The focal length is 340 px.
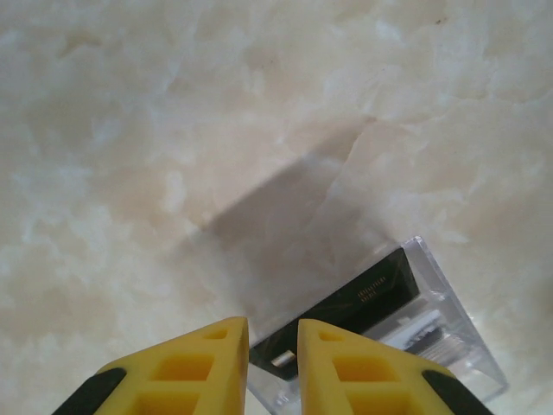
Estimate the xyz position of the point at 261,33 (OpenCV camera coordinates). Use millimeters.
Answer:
(-6, -104, 199)

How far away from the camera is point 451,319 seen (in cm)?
16.8

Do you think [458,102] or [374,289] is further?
[458,102]

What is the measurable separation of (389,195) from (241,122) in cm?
10.0

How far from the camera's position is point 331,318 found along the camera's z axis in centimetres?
15.4

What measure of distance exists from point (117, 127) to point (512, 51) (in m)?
0.24

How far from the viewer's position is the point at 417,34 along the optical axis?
0.20 m

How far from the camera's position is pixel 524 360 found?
0.701ft

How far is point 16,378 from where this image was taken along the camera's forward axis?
0.22m

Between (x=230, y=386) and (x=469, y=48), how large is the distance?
0.730 feet

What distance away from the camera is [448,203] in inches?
8.10

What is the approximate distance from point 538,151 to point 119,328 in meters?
0.28

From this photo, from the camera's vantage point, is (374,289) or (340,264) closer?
(374,289)

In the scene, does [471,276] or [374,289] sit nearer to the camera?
[374,289]

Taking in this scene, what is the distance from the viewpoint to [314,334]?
80mm

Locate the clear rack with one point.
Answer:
(449,346)

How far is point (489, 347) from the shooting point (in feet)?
0.70

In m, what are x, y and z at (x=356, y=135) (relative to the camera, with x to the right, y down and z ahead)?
(0.051, -0.045, 0.203)
